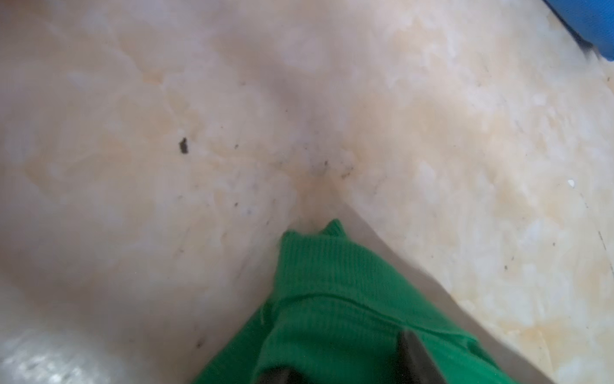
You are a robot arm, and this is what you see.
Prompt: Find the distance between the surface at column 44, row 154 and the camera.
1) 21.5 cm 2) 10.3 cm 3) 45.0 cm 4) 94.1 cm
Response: 2

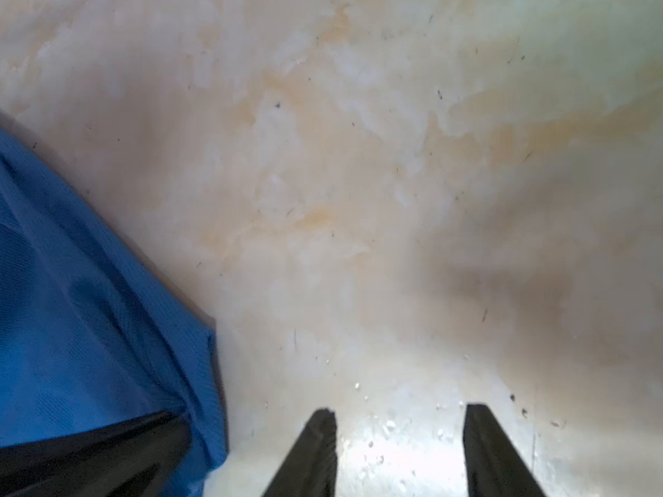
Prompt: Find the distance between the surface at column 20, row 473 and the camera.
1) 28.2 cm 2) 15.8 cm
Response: 2

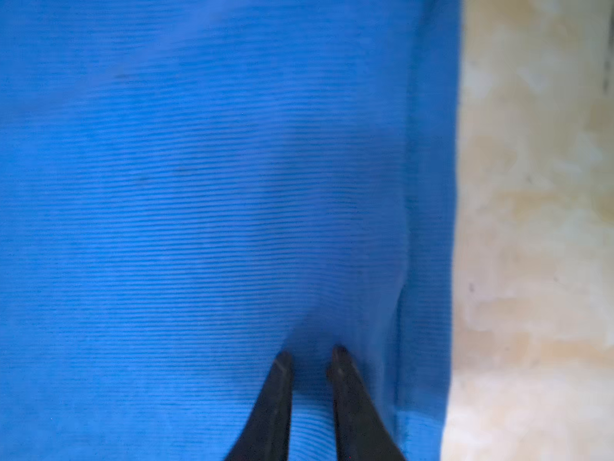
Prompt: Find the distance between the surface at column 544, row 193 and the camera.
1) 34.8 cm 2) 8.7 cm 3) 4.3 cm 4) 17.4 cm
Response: 2

